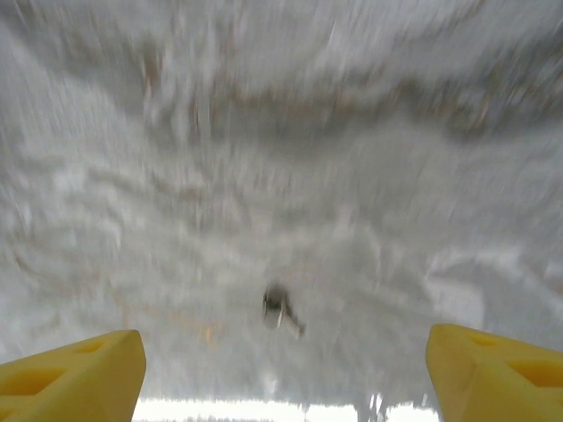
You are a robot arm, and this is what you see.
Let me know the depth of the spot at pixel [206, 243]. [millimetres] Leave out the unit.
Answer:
200
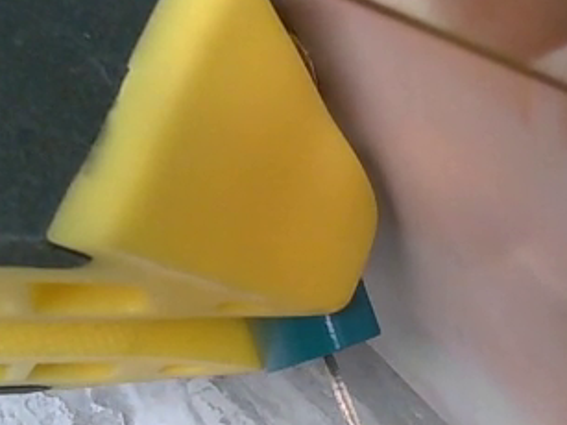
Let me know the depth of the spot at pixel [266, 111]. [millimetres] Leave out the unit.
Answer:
72
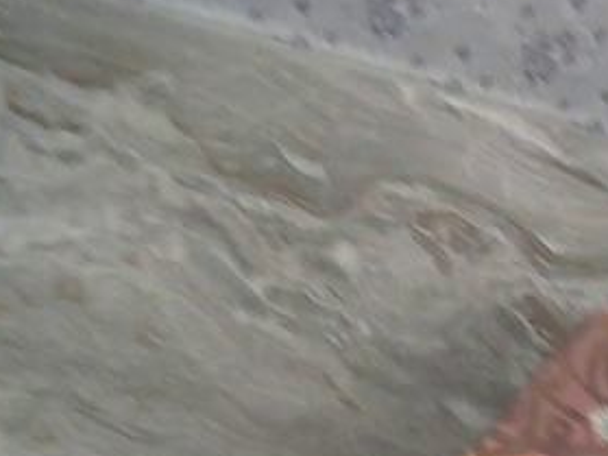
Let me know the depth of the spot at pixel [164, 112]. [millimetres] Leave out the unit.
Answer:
509
